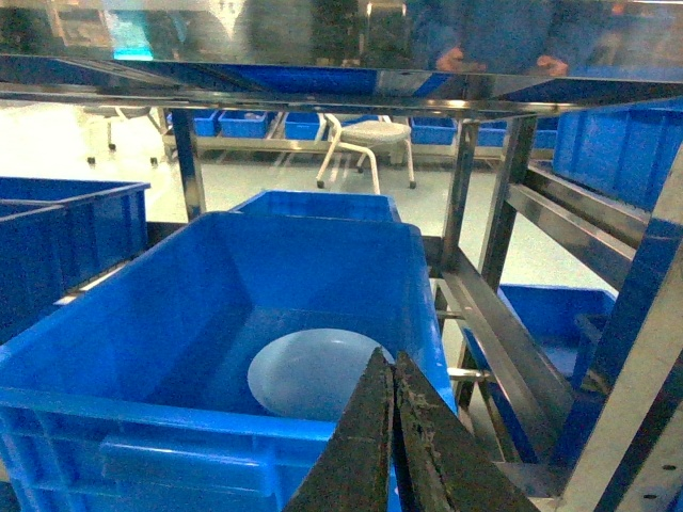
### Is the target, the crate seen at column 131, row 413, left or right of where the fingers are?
Left for the crate seen at column 131, row 413.

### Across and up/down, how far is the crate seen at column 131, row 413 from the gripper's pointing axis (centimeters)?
Go 14.0 centimeters left and 13.6 centimeters down.

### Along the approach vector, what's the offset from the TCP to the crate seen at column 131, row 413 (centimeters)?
About 9.9 centimeters along the axis.

